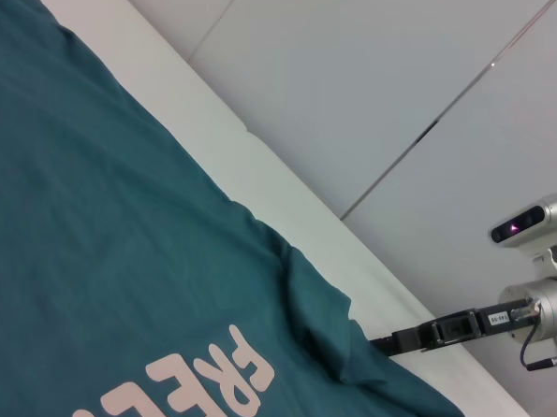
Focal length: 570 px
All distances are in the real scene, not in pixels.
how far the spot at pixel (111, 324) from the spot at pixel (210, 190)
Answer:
I'd say 26.5 cm.
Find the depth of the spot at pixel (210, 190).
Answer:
Estimated at 56.9 cm.
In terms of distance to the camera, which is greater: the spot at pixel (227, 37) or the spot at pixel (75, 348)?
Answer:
The spot at pixel (227, 37) is deeper.
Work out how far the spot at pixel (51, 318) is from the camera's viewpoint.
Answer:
Looks like 29.3 cm.
